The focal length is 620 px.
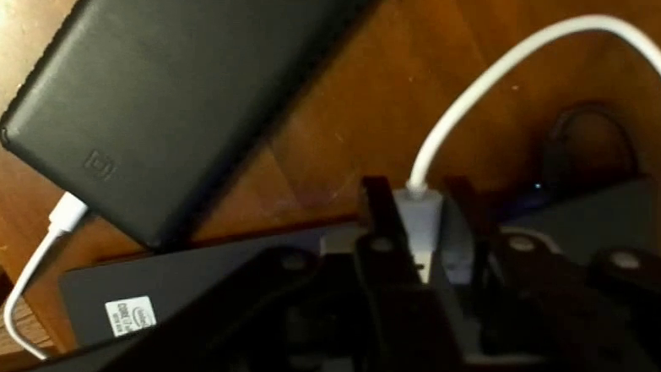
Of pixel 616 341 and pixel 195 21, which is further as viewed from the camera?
pixel 195 21

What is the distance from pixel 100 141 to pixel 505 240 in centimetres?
15.5

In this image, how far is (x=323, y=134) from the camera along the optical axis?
236 mm

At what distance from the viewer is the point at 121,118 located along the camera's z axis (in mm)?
222

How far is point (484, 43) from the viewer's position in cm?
22.4

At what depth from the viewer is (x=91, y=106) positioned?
0.22m

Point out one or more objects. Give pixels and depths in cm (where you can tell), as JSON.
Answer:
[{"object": "white cable", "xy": [592, 22]}, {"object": "white plug", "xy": [68, 213], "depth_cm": 23.6}, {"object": "black phone", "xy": [199, 46], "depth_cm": 21.3}]

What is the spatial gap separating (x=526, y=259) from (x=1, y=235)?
214 mm

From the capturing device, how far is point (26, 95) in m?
0.22

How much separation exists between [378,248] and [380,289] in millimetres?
22

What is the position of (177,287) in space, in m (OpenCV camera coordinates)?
(-0.060, 0.039, 0.241)

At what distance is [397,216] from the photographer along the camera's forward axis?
0.14m

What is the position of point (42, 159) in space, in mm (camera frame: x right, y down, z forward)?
(-108, -10, 227)

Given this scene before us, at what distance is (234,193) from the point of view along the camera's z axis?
0.24m

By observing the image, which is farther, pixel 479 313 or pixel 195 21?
pixel 195 21

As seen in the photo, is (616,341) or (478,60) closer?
(616,341)

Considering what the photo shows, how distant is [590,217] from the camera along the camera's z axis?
21.6cm

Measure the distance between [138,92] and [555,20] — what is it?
0.15 meters
